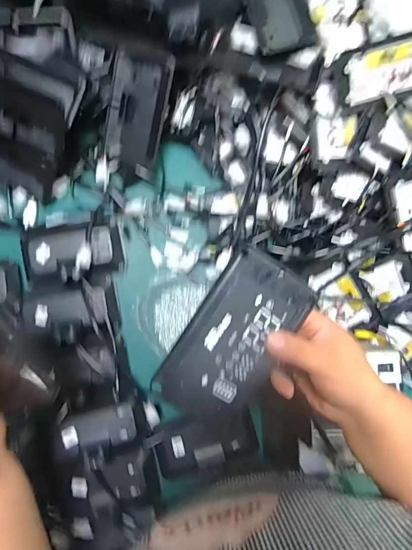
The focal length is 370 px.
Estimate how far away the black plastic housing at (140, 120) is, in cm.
57.2
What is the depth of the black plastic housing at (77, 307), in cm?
58.3
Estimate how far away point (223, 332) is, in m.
0.314
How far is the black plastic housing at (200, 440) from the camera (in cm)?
57.7
